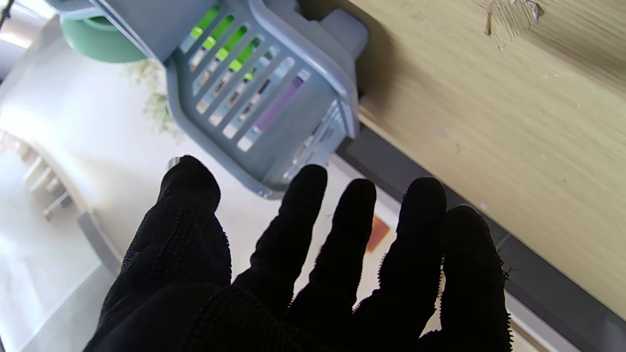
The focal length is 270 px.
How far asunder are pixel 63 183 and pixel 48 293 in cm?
34.0

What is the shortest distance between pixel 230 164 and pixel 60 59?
1.080 meters

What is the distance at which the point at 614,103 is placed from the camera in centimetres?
14.6

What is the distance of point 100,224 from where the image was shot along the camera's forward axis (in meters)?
0.814

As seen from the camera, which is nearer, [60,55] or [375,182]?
[375,182]

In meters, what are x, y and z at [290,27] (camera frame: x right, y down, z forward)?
(-0.013, -0.143, 0.247)

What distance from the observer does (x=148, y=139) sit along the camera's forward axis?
852mm

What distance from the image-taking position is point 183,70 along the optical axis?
270 millimetres

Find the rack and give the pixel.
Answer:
(274, 122)

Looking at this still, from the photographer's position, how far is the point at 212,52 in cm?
27.3

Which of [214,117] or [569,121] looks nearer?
[569,121]

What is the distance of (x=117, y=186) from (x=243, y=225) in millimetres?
446

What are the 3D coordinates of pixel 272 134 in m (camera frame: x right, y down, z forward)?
(-0.031, -0.045, 0.259)

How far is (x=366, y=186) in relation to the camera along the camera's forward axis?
0.470ft

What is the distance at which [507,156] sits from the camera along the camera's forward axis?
0.925 feet

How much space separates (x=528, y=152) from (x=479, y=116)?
0.055 m

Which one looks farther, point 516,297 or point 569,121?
point 516,297

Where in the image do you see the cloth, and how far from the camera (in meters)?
(511, 17), 0.148 meters

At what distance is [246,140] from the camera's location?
0.264 m
